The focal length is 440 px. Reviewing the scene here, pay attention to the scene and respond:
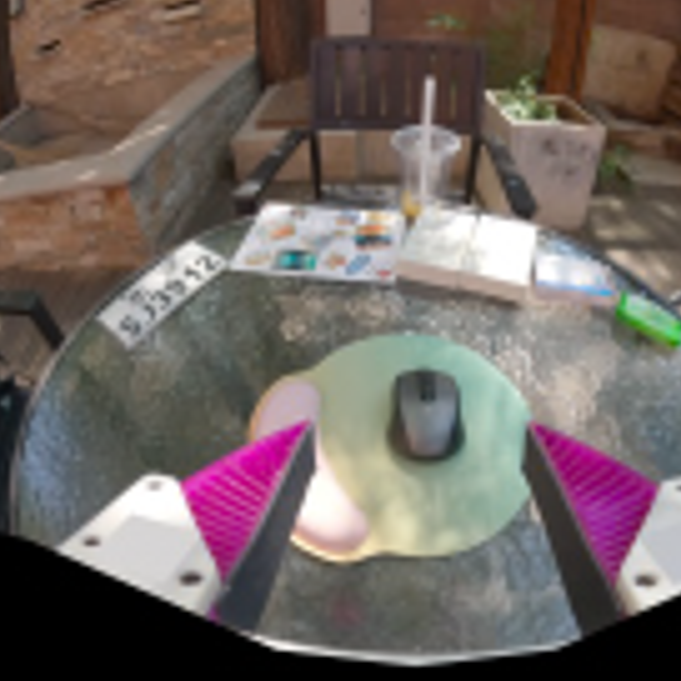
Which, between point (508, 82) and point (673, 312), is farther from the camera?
point (508, 82)

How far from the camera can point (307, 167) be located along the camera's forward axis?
213.4 centimetres

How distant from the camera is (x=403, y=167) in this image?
0.547 metres

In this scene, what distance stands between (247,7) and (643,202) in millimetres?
2890

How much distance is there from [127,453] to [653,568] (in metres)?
0.417

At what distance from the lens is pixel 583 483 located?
4.28 inches

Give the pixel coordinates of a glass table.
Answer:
(132, 388)

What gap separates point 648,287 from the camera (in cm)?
46.3

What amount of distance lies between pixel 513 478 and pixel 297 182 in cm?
210.3

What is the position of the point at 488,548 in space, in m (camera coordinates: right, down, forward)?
(0.105, 0.166, 0.300)

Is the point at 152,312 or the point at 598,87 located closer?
the point at 152,312

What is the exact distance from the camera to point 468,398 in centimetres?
39.1

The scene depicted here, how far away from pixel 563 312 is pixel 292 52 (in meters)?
3.017

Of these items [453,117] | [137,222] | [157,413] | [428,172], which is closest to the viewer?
[157,413]

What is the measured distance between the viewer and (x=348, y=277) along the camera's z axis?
0.518 m

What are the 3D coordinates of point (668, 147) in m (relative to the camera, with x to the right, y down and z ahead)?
(2.296, -1.304, 2.231)

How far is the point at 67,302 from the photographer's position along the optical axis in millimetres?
1659

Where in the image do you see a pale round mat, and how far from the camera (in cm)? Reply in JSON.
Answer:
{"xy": [343, 503], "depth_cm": 32.2}

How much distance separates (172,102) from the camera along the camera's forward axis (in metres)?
1.973
